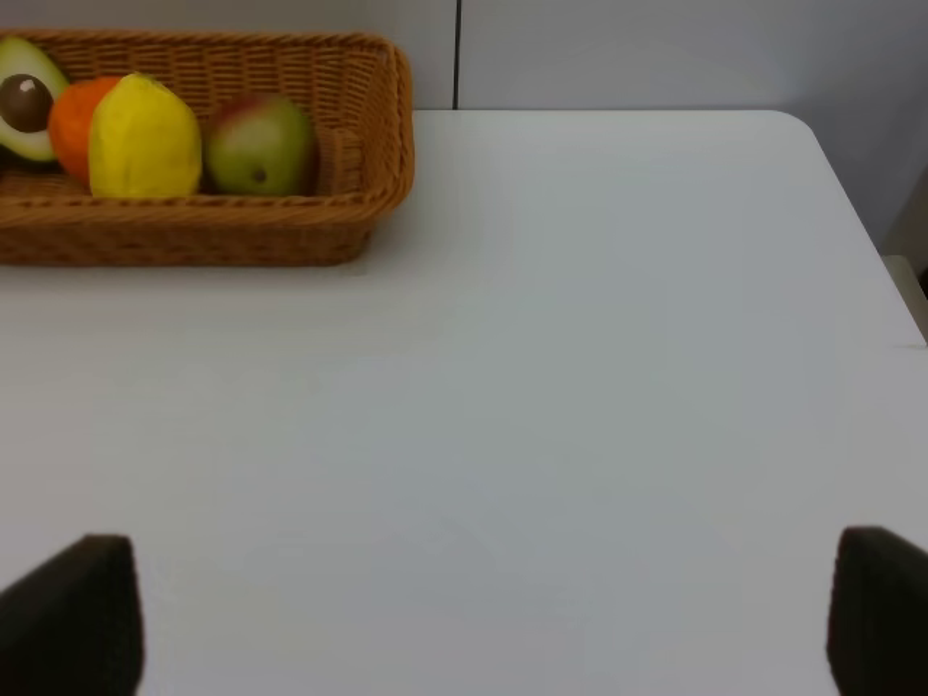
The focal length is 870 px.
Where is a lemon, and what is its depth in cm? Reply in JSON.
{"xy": [147, 155], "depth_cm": 51.5}
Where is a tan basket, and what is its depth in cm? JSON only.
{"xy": [350, 79], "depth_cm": 63.5}
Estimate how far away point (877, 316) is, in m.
0.541
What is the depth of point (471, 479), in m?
0.448
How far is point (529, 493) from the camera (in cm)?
44.3
